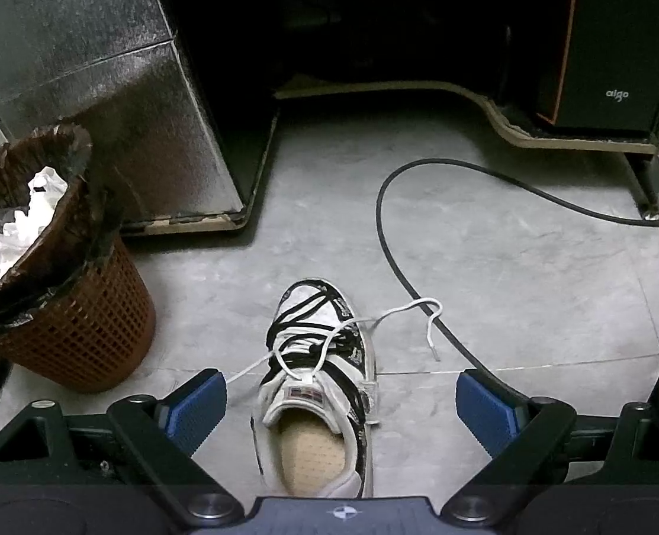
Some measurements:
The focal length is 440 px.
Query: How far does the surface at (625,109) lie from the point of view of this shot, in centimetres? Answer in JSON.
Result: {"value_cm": 46.6}
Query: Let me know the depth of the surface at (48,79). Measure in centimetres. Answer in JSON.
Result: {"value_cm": 40.3}
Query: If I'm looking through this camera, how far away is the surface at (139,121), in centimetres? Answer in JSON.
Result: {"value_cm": 46.1}
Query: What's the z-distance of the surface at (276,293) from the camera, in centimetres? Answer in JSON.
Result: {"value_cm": 57.9}
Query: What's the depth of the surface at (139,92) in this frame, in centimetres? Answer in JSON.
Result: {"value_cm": 42.8}
